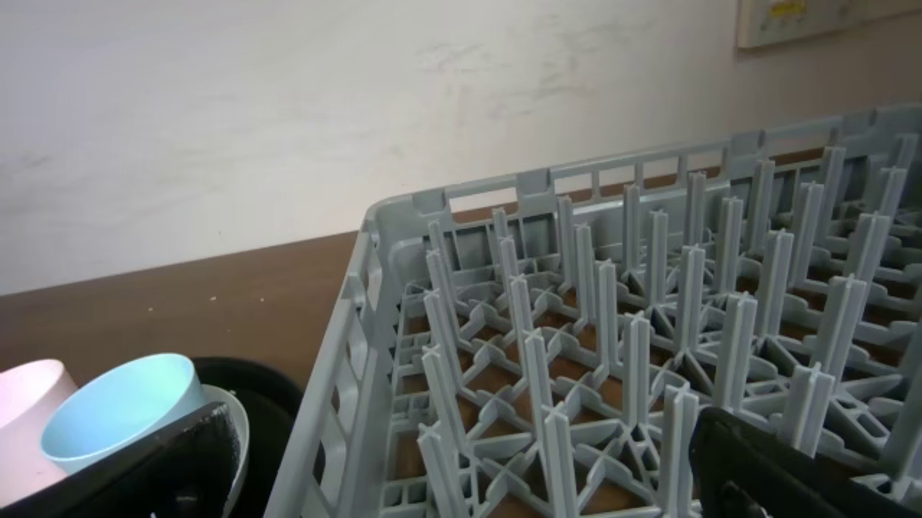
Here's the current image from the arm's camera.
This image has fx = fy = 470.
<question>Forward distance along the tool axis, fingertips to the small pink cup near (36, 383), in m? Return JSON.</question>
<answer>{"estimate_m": 0.165}</answer>
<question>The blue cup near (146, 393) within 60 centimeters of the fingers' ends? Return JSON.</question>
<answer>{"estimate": true}</answer>
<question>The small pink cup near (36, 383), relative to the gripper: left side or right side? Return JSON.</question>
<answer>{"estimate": "left"}</answer>
